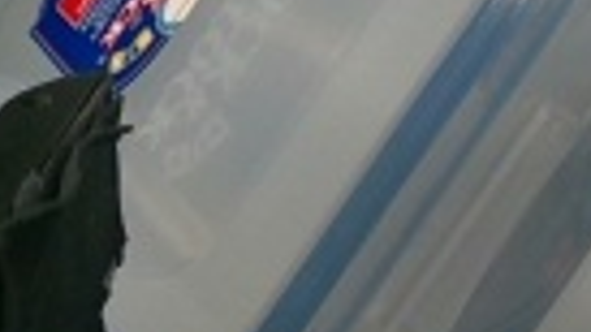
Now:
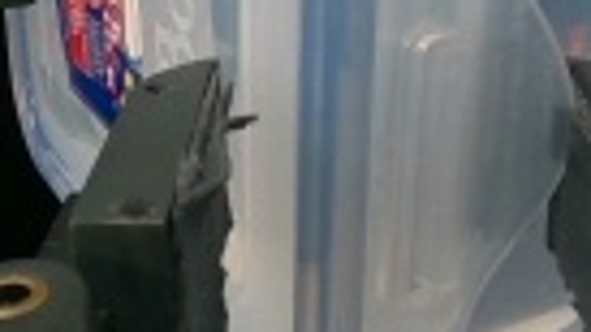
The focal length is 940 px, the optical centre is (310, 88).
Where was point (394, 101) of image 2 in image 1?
moved
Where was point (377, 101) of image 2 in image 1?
moved
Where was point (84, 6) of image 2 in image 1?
moved
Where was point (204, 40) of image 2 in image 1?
moved
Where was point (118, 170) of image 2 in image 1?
on the gripper
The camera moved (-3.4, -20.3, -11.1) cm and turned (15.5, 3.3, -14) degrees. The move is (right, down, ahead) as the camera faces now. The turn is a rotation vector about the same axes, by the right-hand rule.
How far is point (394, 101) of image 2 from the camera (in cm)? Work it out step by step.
In image 1: it moved, so can't triangulate
Depth by eye ≈ 9.0 cm
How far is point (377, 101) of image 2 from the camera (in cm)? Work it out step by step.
In image 1: it moved, so can't triangulate
Depth by eye ≈ 8.9 cm
